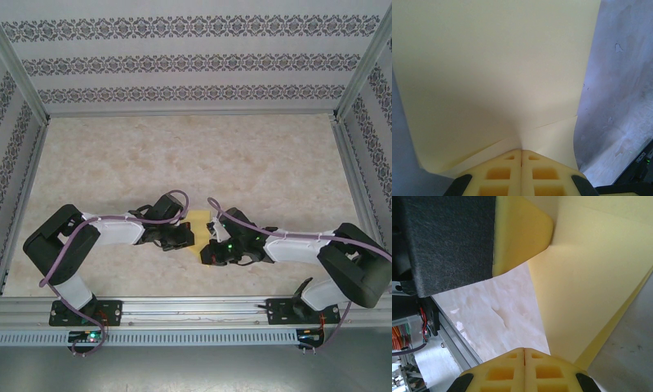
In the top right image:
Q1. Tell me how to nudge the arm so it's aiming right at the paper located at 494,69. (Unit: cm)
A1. 1.2 left / 5.3 up

